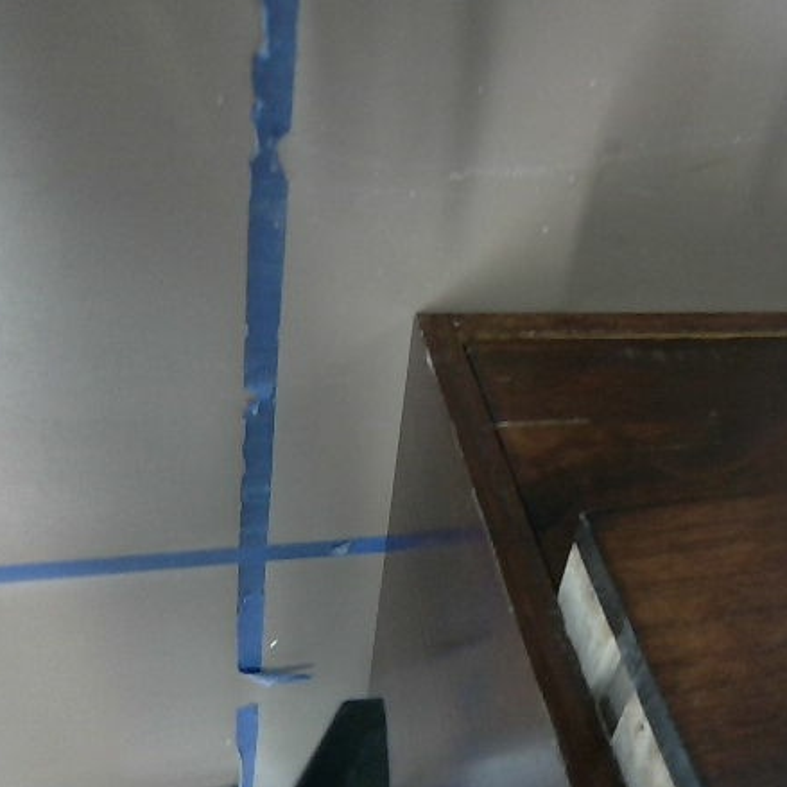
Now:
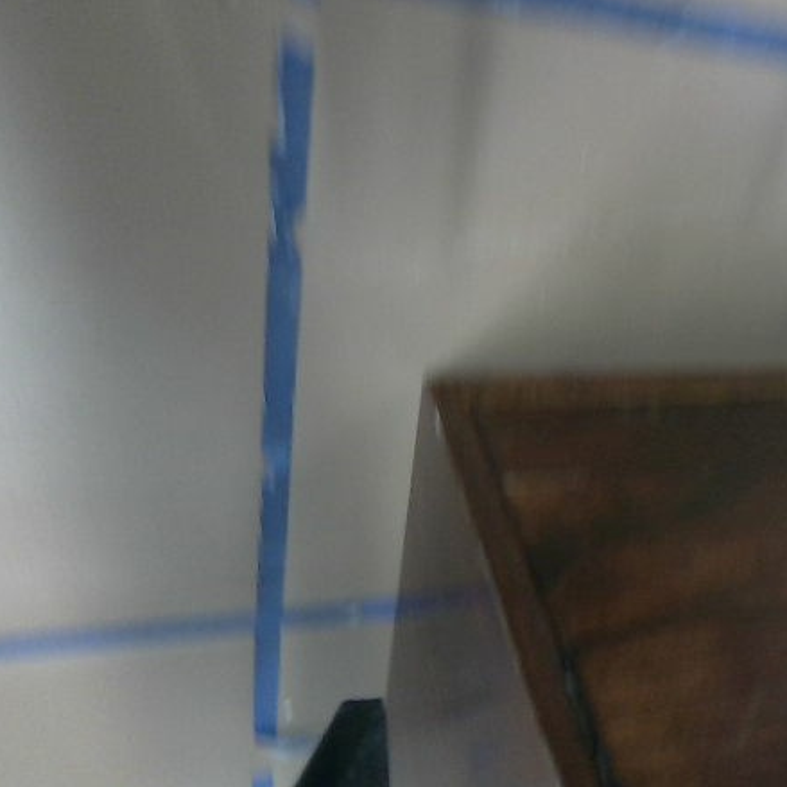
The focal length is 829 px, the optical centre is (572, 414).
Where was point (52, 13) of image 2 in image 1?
out of view
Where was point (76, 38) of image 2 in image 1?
out of view
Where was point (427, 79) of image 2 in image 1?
out of view
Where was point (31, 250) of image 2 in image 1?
out of view
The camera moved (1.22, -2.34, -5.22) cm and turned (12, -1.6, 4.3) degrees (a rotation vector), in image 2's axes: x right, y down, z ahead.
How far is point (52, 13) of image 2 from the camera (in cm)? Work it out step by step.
Match in image 1: out of view, so can't triangulate
Depth ~ 19.4 cm
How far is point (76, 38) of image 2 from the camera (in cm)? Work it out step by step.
Match in image 1: out of view, so can't triangulate
Depth ~ 19.9 cm
